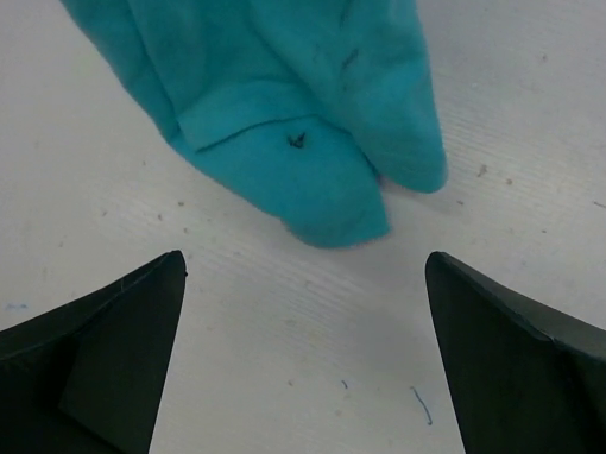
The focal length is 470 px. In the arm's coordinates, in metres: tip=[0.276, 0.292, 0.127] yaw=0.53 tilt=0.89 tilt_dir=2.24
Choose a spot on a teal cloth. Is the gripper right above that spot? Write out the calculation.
Teal cloth: pixel (264, 36)
Where the gripper would land: (342, 238)
Offset right in the picture ≈ -0.041 m
Offset up in the picture ≈ 0.111 m
Picture right, in the arm's axes = (cos(yaw), sin(yaw)) = (cos(0.53), sin(0.53)) = (0.863, 0.506)
Picture up, in the arm's axes = (-sin(yaw), cos(yaw)) = (-0.506, 0.863)
Move = offset right · picture right + offset up · picture up = -0.041 · (0.863, 0.506) + 0.111 · (-0.506, 0.863) = (-0.092, 0.075) m
Target = tip + move = (0.276, 0.292) + (-0.092, 0.075) = (0.184, 0.367) m
Length of the move = √((-0.092)² + 0.075²) = 0.119 m
Lined up (within 0.02 m)? 0.119 ≥ 0.02, so no
